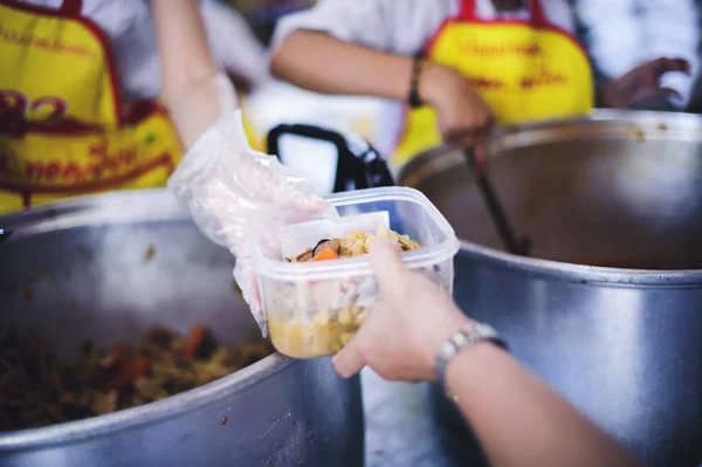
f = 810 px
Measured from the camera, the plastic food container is 56.8cm away.
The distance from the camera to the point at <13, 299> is 86.8cm.
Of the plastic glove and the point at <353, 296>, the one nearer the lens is the point at <353, 296>.
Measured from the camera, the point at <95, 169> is 110.9cm away.
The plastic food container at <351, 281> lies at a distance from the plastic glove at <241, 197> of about 23.1cm.
